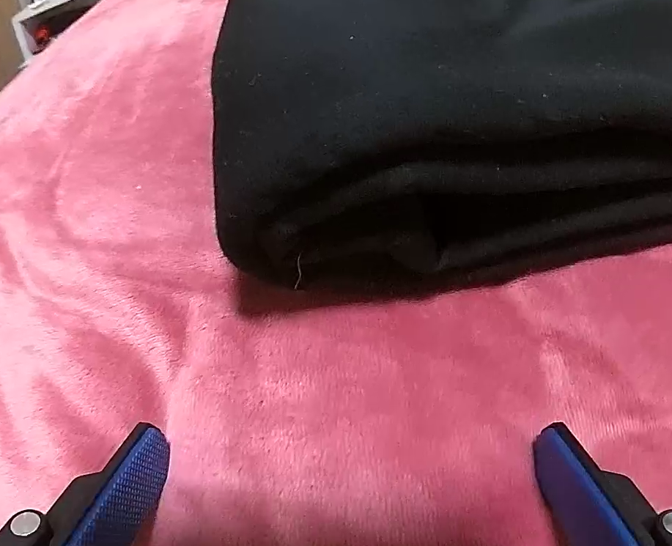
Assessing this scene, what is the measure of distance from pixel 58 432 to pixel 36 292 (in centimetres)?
6.4

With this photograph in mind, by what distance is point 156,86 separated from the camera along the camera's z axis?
0.752 ft

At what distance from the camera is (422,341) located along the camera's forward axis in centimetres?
12.6

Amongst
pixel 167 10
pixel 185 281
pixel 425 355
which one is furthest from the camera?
pixel 167 10

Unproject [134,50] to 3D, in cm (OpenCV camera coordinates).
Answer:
(-15.2, -16.9, 28.6)

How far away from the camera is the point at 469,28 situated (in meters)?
0.13

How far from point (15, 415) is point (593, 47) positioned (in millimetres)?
228

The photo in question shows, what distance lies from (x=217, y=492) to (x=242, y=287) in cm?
6.5

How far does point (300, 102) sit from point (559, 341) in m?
0.10

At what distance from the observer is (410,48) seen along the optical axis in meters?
0.12

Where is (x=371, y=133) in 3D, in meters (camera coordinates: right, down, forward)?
(0.008, -0.032, 0.100)

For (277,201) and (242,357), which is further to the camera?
(242,357)

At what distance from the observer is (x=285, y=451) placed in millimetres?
107

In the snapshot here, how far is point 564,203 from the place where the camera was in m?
0.12

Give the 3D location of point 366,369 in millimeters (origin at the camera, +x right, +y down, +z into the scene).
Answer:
(8, 26, 121)

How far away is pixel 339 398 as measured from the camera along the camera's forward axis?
0.12 m

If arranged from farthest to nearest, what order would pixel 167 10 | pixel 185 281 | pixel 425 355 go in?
pixel 167 10 > pixel 185 281 > pixel 425 355

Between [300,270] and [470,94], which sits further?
[300,270]

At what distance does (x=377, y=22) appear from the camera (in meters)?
0.14

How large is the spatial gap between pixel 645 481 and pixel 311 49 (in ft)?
0.52

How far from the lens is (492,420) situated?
109 millimetres

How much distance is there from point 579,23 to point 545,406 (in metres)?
0.14
